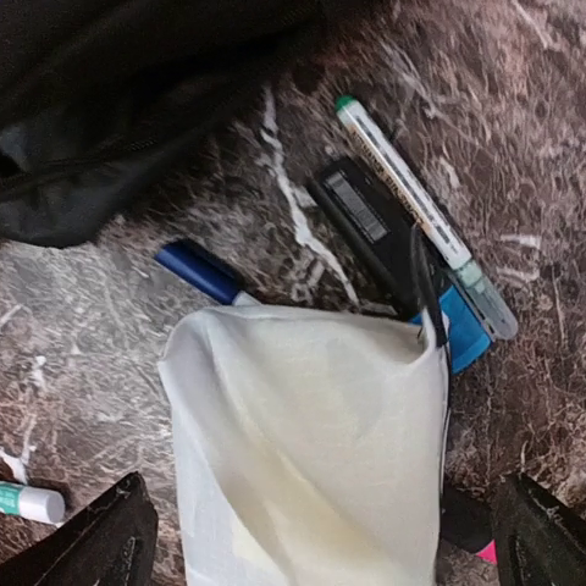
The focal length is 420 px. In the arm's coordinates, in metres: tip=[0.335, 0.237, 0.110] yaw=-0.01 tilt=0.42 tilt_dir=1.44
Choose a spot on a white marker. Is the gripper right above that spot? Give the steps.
White marker: pixel (469, 277)
Going straight down, the gripper lands at: (318, 444)
Gap right in the picture ≈ 0.068 m
Gap up in the picture ≈ 0.056 m
Picture right, in the arm's axes = (cos(yaw), sin(yaw)) = (cos(-0.01), sin(-0.01)) = (1.000, -0.010)
Picture up, in the arm's axes = (-sin(yaw), cos(yaw)) = (0.010, 1.000)
Move = gap right × picture right + gap up × picture up = 0.068 × (1.000, -0.010) + 0.056 × (0.010, 1.000) = (0.069, 0.055) m
Goal = tip + move = (0.335, 0.237) + (0.069, 0.055) = (0.404, 0.292) m
Distance to move = √(0.069² + 0.055²) = 0.088 m
Lined up (within 0.02 m)? 0.088 ≥ 0.02, so no
